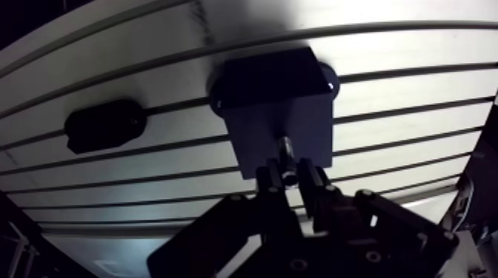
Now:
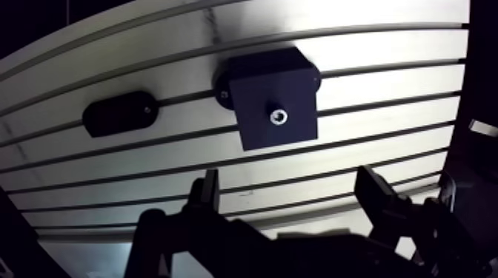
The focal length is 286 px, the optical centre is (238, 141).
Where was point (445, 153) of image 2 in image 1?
[468, 157]
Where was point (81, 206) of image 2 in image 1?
[79, 205]
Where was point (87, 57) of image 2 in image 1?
[61, 64]
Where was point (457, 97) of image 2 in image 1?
[489, 104]
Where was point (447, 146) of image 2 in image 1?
[471, 150]
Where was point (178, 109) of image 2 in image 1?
[169, 117]
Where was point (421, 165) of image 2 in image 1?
[440, 169]
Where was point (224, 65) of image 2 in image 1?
[221, 70]
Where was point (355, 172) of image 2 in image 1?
[369, 177]
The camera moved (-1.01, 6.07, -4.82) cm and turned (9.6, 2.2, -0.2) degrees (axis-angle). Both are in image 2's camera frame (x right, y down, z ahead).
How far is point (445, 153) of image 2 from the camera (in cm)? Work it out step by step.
Match in image 1: (468, 157)
Lens distortion: too large to triangulate
Estimated depth ≈ 37.4 cm
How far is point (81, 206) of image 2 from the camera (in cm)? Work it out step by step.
Match in image 1: (79, 205)
Lens distortion: too large to triangulate
Estimated depth ≈ 42.7 cm
